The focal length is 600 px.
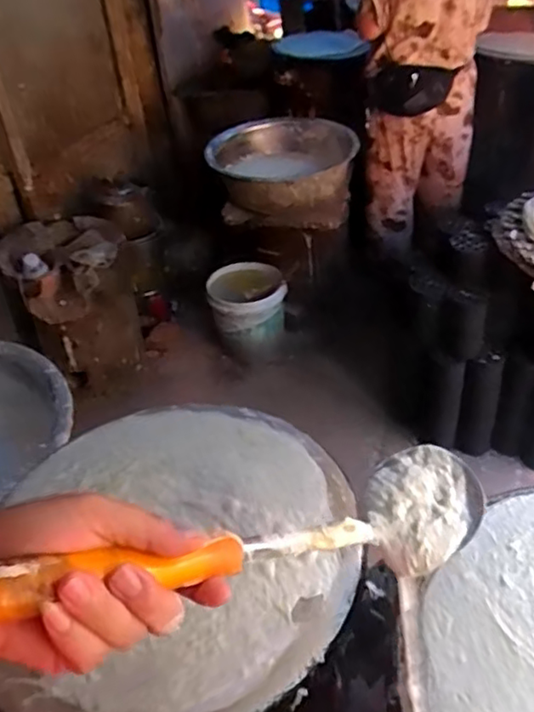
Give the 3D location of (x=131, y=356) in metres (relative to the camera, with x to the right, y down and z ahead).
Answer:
(-0.462, -0.003, 2.126)

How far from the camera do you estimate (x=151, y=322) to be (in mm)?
2293

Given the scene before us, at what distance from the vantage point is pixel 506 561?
565 millimetres

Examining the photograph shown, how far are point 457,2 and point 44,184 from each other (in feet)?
4.883

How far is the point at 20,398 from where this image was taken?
1152mm

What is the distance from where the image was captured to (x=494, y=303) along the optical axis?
58.11 inches

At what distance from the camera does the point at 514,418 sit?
1.621 metres

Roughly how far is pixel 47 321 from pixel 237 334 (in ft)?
1.926

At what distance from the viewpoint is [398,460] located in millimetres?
509

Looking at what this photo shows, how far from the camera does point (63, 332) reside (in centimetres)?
185.2

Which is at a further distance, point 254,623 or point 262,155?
point 262,155

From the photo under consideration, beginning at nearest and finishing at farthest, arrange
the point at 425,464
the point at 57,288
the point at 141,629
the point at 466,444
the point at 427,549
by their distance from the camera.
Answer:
the point at 141,629
the point at 427,549
the point at 425,464
the point at 466,444
the point at 57,288

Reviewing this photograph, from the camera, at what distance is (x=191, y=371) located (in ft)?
7.013

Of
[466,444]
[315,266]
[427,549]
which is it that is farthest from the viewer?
[315,266]

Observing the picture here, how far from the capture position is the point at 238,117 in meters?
2.311

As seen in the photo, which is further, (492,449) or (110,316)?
(110,316)

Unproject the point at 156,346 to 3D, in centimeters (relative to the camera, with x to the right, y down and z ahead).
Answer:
(-38.9, -3.8, 217.8)

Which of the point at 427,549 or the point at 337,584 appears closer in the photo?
the point at 427,549

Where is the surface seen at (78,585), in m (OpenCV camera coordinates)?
(-0.083, 0.102, 0.287)

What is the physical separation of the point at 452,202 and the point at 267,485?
1.756 m

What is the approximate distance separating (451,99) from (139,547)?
1879mm

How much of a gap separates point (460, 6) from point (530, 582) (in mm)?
1800

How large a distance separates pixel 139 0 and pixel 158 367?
62.72 inches
